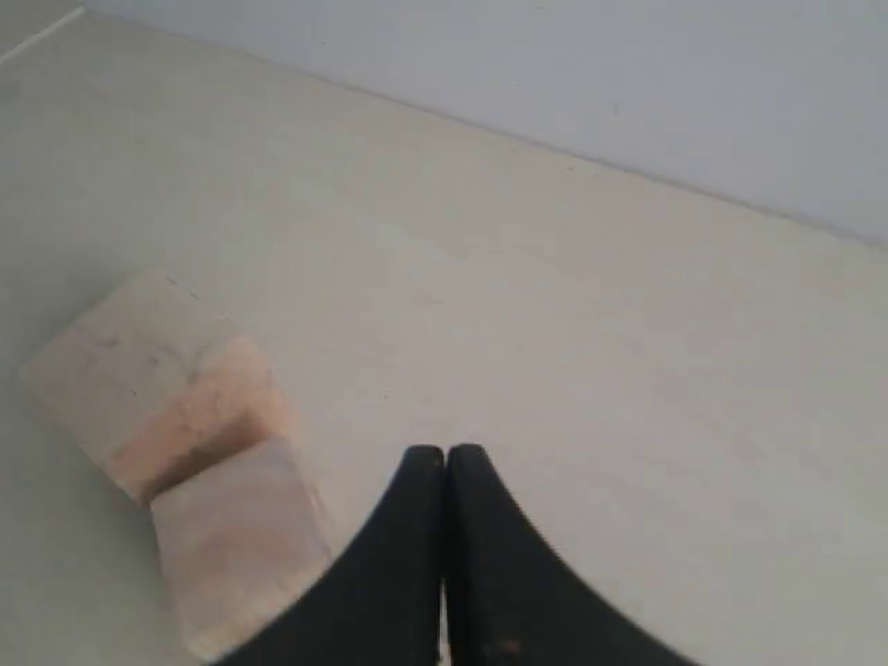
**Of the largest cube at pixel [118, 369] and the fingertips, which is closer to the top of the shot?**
The largest cube at pixel [118, 369] is nearer the top of the shot than the fingertips.

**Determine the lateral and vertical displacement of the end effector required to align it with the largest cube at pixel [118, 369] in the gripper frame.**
Move 14.0 centimeters to the left and 6.0 centimeters down.

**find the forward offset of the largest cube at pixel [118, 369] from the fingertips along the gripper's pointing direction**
That'd be 17.4 centimeters.

